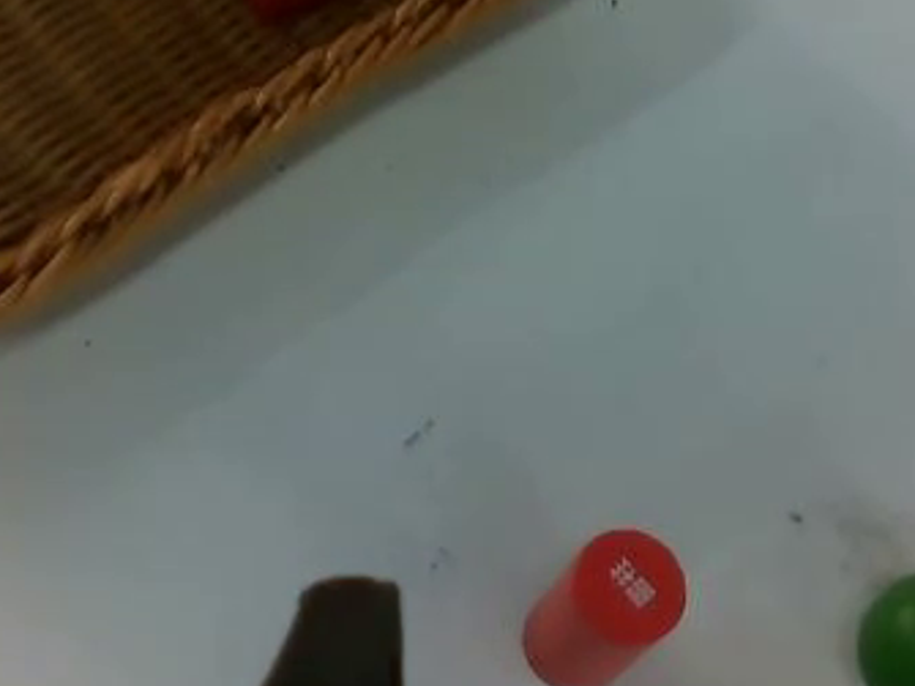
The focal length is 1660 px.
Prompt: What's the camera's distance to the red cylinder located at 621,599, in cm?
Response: 40.2 cm

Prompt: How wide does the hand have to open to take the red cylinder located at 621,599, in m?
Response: 0.025 m

